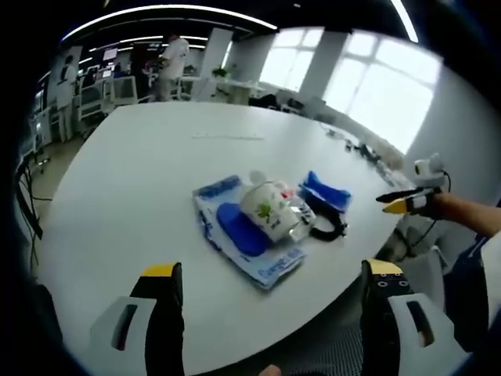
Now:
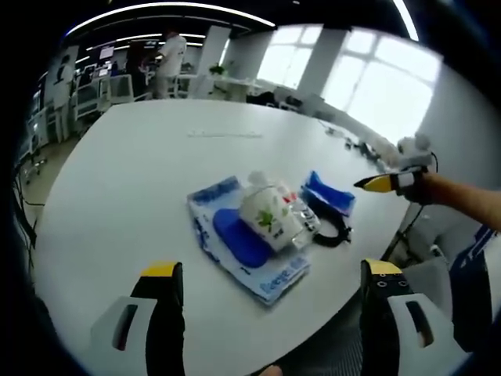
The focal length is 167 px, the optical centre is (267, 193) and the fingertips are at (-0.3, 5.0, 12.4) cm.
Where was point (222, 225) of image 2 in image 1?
[225, 218]
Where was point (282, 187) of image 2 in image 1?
[281, 184]
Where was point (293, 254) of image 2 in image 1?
[290, 246]
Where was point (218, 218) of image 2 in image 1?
[221, 211]
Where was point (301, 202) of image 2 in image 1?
[298, 198]
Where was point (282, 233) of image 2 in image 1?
[279, 223]
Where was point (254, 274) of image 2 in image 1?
[253, 261]
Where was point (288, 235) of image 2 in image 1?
[285, 226]
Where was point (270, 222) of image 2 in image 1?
[268, 213]
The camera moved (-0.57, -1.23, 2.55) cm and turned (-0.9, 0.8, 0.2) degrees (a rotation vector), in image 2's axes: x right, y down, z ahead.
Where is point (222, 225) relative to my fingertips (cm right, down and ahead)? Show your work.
Same point in image 1: (225, 218)
Lens distortion: small
With the camera's turn undone = (225, 218) rotated by (0.9, -0.8, -0.2) degrees = (223, 216)
Parallax in y = 216 − 225 = -9 px, too small to triangulate
Depth ≈ 25.1 cm
Right of the camera ≈ -6.9 cm
Down from the camera ≈ 5.1 cm
From the fingertips = (right, down, depth) − fingertips = (-6.9, 5.1, 25.1) − (-0.3, 5.0, 12.4) = (-6.6, 0.1, 12.7) cm
Between the fingers? no
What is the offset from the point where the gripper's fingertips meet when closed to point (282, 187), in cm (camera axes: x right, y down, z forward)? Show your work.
Same point in image 1: (281, 184)
Lens distortion: small
With the camera's turn undone = (281, 184) rotated by (0.9, -0.8, -0.2) degrees = (279, 181)
Parallax in y = 181 − 187 = -6 px, too small to triangulate
Depth ≈ 30.0 cm
Right of the camera ≈ 2.9 cm
Down from the camera ≈ -1.1 cm
From the fingertips = (right, down, depth) − fingertips = (2.9, -1.1, 30.0) − (-0.3, 5.0, 12.4) = (3.2, -6.1, 17.6) cm
Between the fingers? no
